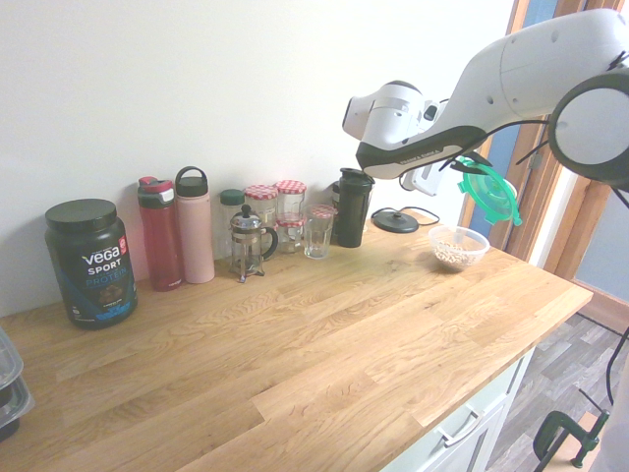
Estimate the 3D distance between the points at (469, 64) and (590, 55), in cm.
15.3
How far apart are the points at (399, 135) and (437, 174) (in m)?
0.204
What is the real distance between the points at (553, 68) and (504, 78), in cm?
5.6
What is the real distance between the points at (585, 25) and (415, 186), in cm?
45.9
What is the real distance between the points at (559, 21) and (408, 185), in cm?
45.1
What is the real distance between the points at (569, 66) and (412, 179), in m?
0.431
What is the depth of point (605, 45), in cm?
39.2
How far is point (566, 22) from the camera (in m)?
0.415
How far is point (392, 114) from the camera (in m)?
0.678
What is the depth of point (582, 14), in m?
0.407
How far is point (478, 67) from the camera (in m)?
0.501
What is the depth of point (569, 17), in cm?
41.6
